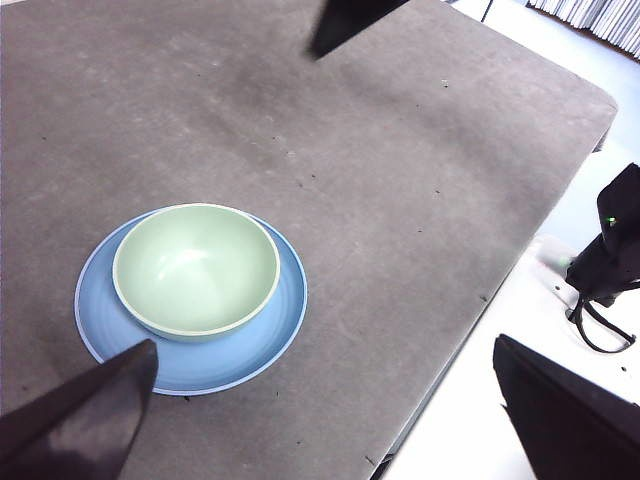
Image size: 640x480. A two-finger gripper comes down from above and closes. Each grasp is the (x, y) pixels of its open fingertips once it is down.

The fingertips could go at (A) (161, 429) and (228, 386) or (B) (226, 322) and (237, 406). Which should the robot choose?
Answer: B

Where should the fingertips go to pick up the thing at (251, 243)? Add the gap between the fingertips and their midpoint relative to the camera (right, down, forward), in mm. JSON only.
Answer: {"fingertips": [[99, 322], [166, 289]], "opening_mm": 60, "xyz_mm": [-168, 56, 398]}

